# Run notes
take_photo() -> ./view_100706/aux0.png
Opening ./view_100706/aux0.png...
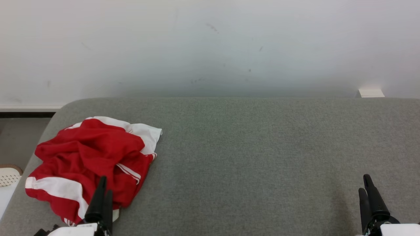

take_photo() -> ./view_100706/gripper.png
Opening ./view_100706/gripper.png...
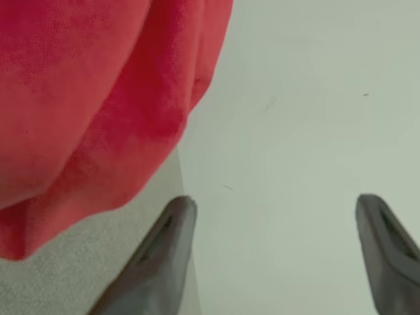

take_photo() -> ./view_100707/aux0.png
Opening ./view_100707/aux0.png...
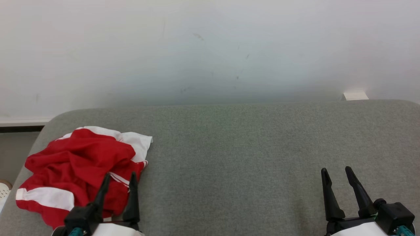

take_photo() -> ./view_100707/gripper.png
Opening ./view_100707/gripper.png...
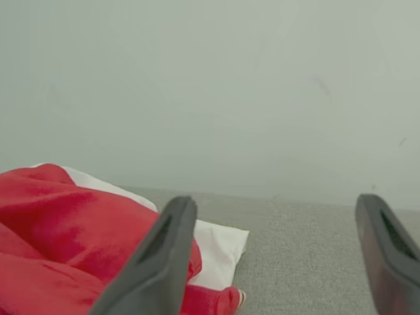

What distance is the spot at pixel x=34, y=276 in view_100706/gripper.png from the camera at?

Roughly 0.185 metres from the viewpoint.

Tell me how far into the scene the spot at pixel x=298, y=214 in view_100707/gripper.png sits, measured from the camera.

Roughly 0.399 metres from the viewpoint.

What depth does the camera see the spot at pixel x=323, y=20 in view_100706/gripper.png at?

The depth is 0.565 metres.

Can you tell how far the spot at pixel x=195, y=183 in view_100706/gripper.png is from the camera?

Roughly 0.752 metres from the viewpoint.

